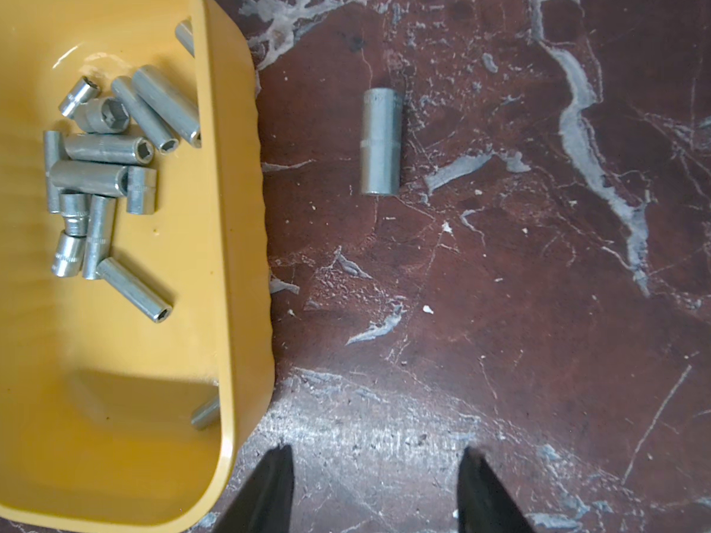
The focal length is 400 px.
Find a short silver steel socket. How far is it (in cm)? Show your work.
Location: (139, 295)
Endpoints: (100, 262), (166, 318)
Size in the image = sqrt((166 - 100)**2 + (318 - 262)**2) = 87 px
Actual size ~ 4.9 cm
Depth = focal length * actual size / size in the image = 400 * 4.9 / 87 = 22.5 cm
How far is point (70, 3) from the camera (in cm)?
20.9
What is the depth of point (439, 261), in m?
0.204
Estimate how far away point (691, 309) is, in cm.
18.1
